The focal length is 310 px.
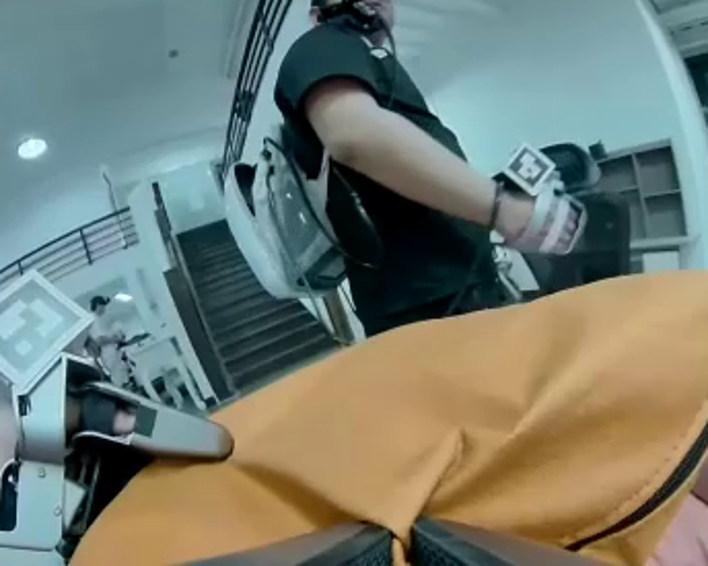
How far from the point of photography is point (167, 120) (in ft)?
12.903

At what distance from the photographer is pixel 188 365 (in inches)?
122.59

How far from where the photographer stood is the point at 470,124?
2700 millimetres

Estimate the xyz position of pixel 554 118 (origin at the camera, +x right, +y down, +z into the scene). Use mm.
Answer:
(1401, -1305, 2013)

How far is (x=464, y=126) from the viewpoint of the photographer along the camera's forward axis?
9.076 feet

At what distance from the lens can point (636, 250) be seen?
1.387m

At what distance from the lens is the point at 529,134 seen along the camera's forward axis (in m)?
2.218

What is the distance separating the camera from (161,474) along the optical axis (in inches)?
6.75

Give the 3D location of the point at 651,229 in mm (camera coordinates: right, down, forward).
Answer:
(1808, -462, 1490)

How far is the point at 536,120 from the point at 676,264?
1.502 metres

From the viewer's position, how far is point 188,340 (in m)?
3.127

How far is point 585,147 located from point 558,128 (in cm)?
25.7

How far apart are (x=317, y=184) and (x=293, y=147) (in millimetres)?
108
